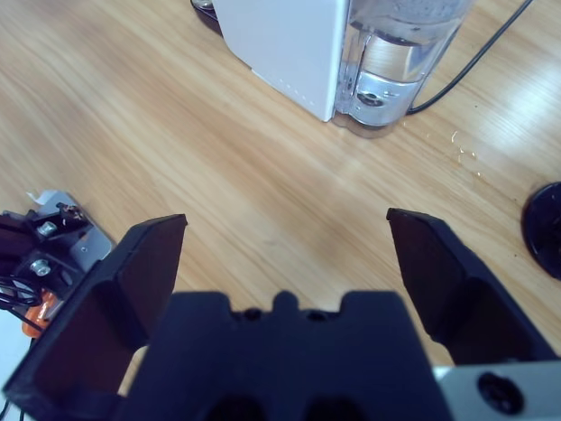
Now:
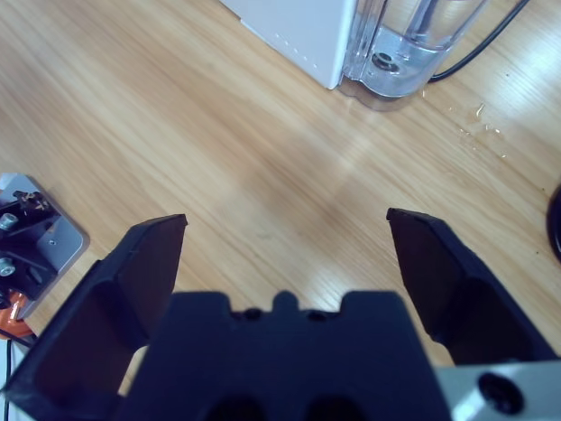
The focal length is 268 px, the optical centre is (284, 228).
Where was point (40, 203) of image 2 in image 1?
[77, 214]
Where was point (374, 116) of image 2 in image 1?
[363, 143]
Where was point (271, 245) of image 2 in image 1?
[275, 250]
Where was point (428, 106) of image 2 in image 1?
[409, 133]
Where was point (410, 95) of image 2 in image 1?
[392, 124]
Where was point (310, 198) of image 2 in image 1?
[310, 210]
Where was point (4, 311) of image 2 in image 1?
[35, 309]
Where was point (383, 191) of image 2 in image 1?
[374, 203]
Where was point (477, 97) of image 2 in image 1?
[451, 125]
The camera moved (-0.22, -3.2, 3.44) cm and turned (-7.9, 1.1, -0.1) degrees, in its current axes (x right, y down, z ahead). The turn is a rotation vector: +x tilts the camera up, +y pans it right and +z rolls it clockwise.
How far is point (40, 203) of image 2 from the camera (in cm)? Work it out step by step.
In image 1: (77, 214)
Lens distortion: small
With the camera's turn undone = (77, 214) rotated by (7.9, -1.1, 0.1) degrees = (65, 176)
Parallax in y = 176 - 203 = -27 px
Pixels from centre = 176 - 228 = -52 px
Depth = (focal length * move down - pixels from centre * move ahead) / parallax = (268 * (-3.2) - (-52) * 3.44) / (-27) = (-857.6 - (-178.88)) / (-27) = -678.72 / (-27) = 25.1 cm
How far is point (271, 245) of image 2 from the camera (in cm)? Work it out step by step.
In image 1: (275, 250)
Lens distortion: small
With the camera's turn undone = (275, 250) rotated by (7.9, -1.1, 0.1) degrees = (270, 213)
Parallax in y = 213 - 245 = -32 px
Pixels from centre = 213 - 228 = -15 px
Depth = (focal length * move down - pixels from centre * move ahead) / parallax = (268 * (-3.2) - (-15) * 3.44) / (-32) = (-857.6 - (-51.6)) / (-32) = -806 / (-32) = 25.2 cm
